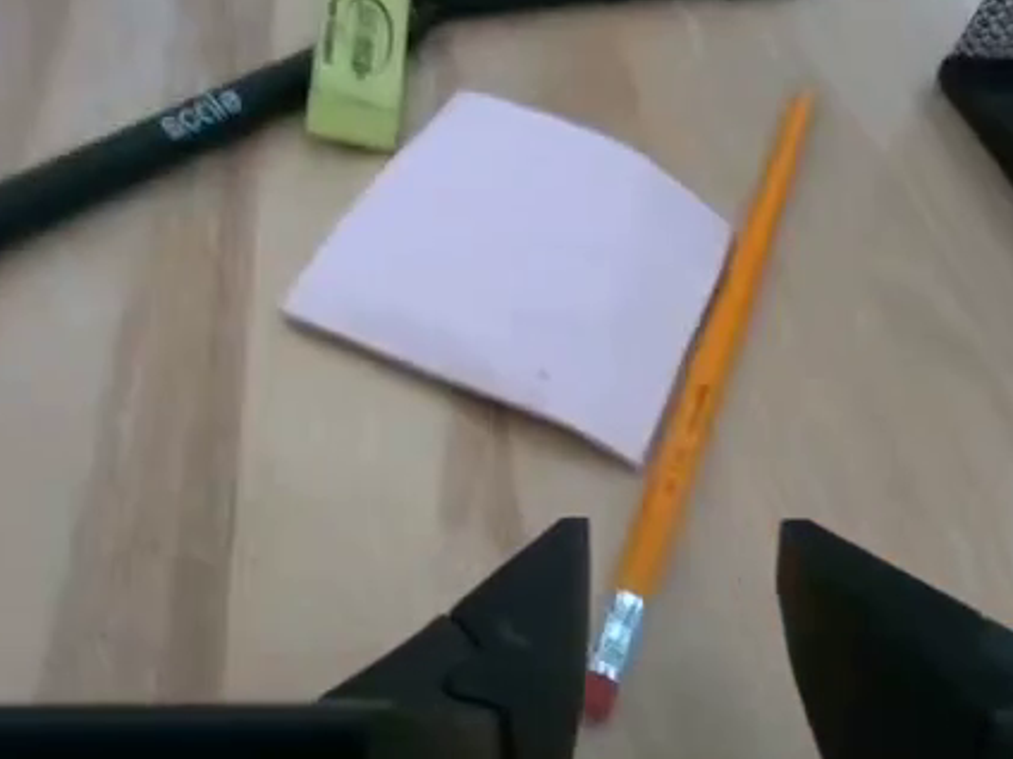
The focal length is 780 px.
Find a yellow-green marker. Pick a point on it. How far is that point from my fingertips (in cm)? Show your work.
Where the fingertips would meet: at (682, 548), depth ≈ 10.9 cm
Yellow-green marker: at (359, 39), depth ≈ 17.8 cm
Ahead = object depth - fingertip depth = 17.8 - 10.9 = 6.9 cm
Right of the fingertips ≈ -6.8 cm
Down from the fingertips ≈ -10.6 cm
Total distance = √(ahead² + right² + down²) = √(6.9² + (-6.8)² + (-10.6)²) = 14.4 cm
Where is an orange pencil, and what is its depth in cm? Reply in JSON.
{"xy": [713, 321], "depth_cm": 16.4}
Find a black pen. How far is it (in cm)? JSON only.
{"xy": [68, 161], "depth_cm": 15.2}
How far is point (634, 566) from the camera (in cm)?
12.9
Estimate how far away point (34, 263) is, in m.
0.145
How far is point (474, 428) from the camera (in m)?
0.143
